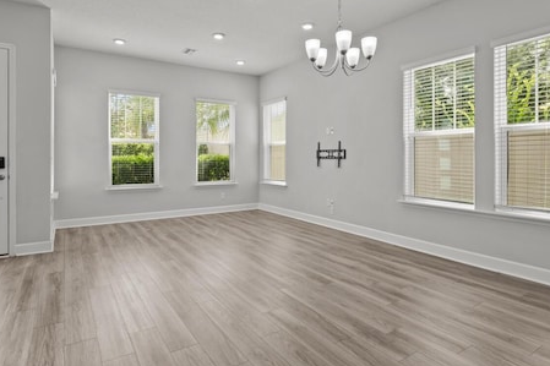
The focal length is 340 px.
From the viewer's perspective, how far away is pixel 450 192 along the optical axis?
4.12 m

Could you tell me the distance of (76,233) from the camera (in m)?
5.36

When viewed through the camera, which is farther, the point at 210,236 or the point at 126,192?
the point at 126,192

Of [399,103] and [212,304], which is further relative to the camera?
[399,103]

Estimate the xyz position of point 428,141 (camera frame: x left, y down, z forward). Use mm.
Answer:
(-1943, -546, 4307)

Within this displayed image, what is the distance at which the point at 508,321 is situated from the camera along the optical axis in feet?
8.54

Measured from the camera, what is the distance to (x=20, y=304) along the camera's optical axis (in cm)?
281

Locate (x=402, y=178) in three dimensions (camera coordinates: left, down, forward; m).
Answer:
(-1.70, -0.08, 4.58)

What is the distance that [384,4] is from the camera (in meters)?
3.98

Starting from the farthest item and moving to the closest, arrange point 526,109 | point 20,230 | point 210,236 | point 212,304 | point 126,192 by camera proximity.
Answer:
point 126,192 → point 210,236 → point 20,230 → point 526,109 → point 212,304

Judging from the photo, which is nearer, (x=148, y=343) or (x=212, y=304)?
(x=148, y=343)

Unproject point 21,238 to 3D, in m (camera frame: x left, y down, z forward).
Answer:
(3.10, 0.66, 4.14)

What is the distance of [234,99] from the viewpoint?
23.9 feet

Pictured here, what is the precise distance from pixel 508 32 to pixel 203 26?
3.70 meters

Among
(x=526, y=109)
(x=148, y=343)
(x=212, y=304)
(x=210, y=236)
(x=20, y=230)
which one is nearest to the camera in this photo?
(x=148, y=343)

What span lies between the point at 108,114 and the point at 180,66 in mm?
1702

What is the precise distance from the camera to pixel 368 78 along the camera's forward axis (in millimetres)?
4921

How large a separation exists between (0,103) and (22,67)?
50 centimetres

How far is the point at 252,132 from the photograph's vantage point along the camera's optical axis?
7.59 meters

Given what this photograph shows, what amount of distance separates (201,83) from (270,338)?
5688 mm

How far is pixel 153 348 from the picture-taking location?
7.22ft

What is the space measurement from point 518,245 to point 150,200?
18.7ft

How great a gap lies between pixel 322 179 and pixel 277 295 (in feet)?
10.5
